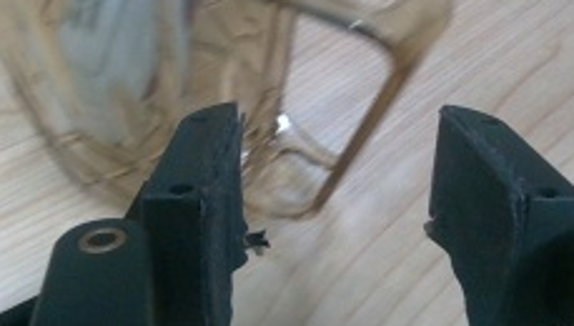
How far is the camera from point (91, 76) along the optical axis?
123mm

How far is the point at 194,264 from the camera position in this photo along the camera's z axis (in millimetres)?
70

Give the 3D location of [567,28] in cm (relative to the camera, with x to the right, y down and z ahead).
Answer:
(11.1, -5.3, 21.1)

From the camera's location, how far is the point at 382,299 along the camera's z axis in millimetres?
150

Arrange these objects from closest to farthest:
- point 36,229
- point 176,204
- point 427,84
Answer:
point 176,204 < point 36,229 < point 427,84

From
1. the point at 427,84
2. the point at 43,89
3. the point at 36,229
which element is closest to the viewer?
the point at 43,89

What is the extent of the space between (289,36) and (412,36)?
4.5 centimetres

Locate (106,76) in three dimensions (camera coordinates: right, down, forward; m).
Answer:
(-0.041, -0.020, 0.123)

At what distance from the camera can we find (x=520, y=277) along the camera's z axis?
0.078 meters

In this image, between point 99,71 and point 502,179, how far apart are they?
3.47 inches

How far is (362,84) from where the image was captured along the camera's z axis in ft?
0.619

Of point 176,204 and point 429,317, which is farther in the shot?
point 429,317

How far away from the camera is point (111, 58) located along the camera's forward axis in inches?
4.68

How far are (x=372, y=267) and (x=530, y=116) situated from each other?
0.267 ft

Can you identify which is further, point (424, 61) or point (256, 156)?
point (424, 61)

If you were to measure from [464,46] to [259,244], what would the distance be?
0.363 ft

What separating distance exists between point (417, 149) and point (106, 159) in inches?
3.76

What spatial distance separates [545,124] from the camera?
0.608 ft

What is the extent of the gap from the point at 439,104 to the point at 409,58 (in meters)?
0.020

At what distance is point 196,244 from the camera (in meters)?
0.069

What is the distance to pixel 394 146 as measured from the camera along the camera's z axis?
176 mm

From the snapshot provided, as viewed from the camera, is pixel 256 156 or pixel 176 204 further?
pixel 256 156

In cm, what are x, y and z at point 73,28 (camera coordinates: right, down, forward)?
(-4.4, -2.8, 11.2)
